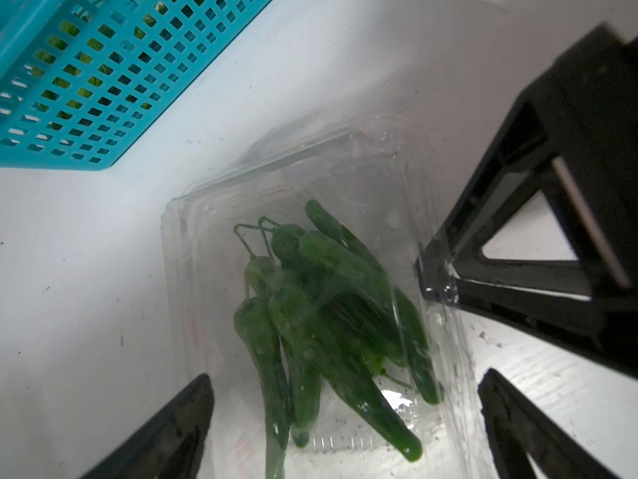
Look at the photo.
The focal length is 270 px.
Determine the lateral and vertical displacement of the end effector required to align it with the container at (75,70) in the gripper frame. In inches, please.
Left: 6.6 in; up: 3.9 in
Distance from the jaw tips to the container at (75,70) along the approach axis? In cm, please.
13.1 cm
